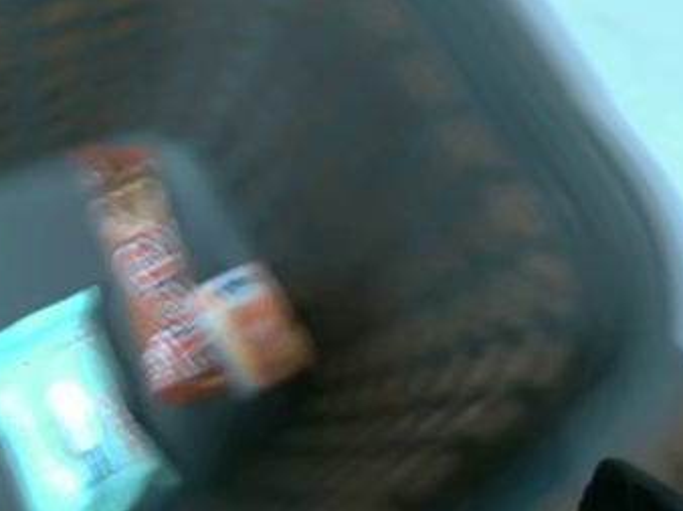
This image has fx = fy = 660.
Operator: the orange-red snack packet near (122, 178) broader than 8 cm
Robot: nope
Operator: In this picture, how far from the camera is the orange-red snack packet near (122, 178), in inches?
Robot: approx. 17.1 in
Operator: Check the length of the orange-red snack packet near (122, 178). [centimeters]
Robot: approx. 17.4 cm
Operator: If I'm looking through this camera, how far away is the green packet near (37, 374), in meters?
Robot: approx. 0.359 m
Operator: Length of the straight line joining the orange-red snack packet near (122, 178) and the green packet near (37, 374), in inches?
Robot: approx. 5.6 in
